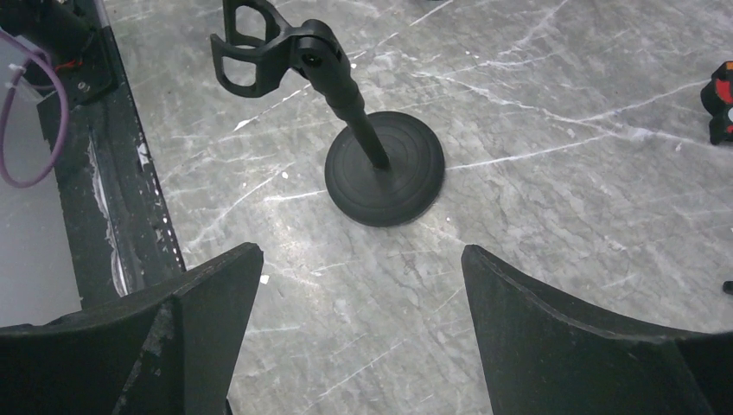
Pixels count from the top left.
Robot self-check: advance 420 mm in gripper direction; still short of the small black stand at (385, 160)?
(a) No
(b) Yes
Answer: a
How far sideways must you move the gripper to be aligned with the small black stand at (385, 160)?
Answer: 0.7 in to the right
